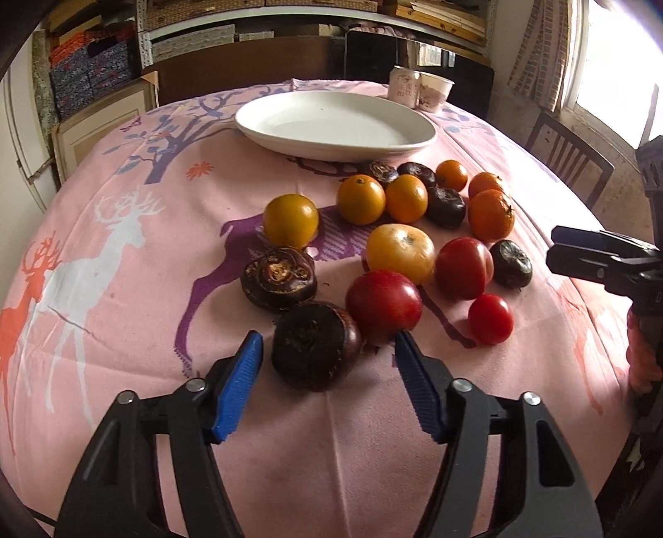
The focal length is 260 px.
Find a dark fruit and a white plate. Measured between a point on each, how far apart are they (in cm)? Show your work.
Dark fruit: pixel (316, 348), depth: about 10.2 cm
White plate: pixel (321, 126), depth: about 30.6 cm
Difference across the image: about 23.0 cm
Depth difference = 30.6 - 10.2 = 20.4 cm
Straight-line distance = sqrt(difference across the image^2 + depth difference^2) = sqrt(23.0^2 + 20.4^2) = 30.7 cm
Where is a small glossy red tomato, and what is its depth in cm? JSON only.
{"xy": [489, 316], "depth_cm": 12.2}
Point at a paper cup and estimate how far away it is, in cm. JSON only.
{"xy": [434, 92], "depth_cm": 39.0}
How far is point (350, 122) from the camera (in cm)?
32.2
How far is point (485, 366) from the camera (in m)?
0.122
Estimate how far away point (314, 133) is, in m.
0.287
